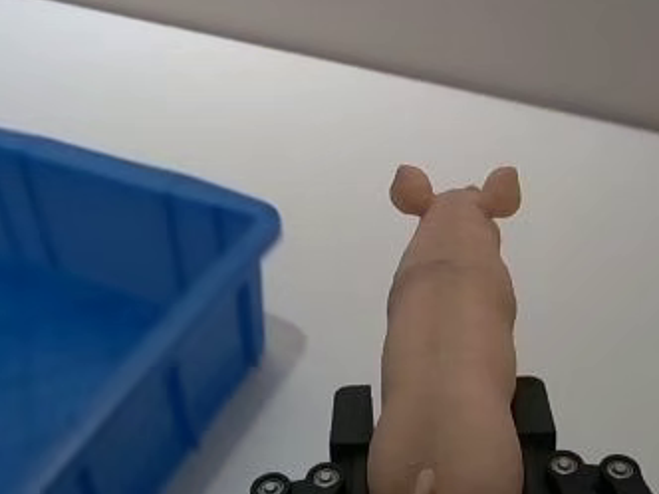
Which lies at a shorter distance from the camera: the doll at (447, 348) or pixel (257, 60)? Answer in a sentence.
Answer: The doll at (447, 348) sits closer.
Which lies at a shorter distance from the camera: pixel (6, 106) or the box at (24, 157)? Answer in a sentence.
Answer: The box at (24, 157) sits closer.
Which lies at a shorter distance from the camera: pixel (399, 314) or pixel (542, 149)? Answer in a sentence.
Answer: Pixel (399, 314) sits closer.
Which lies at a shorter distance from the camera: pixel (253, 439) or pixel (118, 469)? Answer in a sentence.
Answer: Pixel (118, 469) sits closer.
